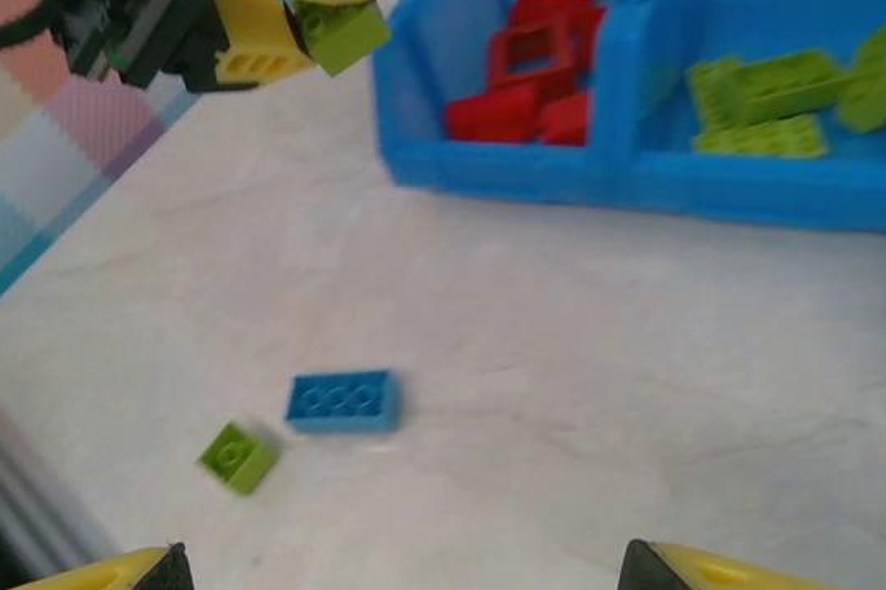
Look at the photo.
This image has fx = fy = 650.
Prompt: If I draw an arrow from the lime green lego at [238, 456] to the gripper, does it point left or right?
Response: right

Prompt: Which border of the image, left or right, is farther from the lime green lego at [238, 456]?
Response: right

